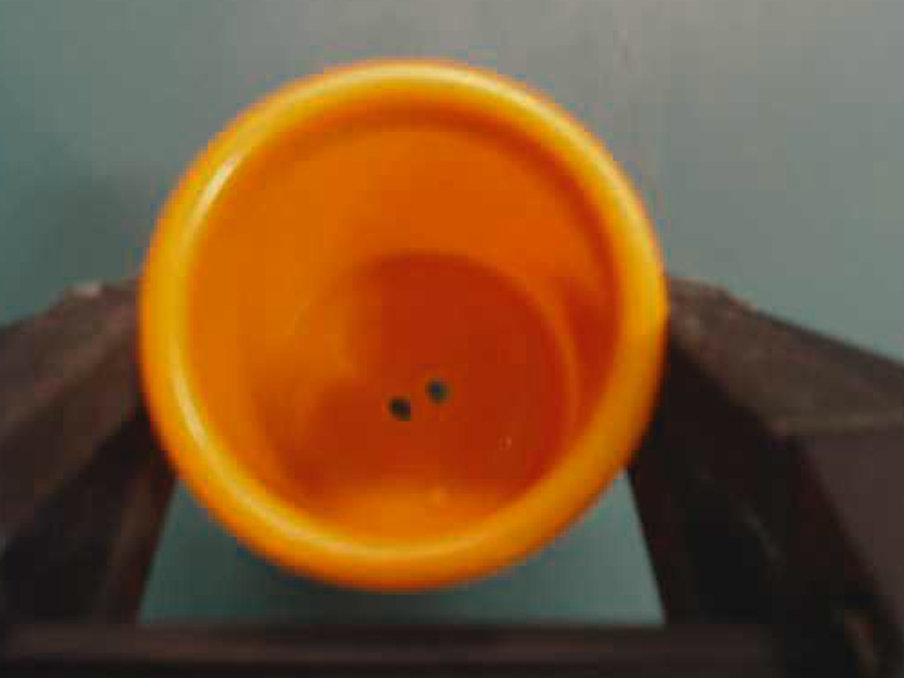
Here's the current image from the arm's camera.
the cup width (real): 5.4 centimeters.
